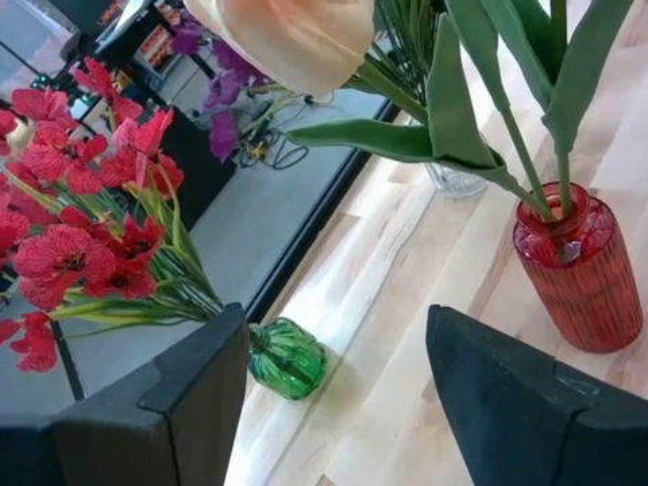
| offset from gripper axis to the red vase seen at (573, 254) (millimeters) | right: 134, down: 27 |
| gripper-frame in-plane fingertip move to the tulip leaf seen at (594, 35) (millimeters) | right: 86, up: 72 |
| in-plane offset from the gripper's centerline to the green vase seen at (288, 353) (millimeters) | left: 22, down: 178 |
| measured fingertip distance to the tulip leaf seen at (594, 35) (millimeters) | 128 |
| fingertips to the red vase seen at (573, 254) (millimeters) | 181 |
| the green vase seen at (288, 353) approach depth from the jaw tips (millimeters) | 255 |
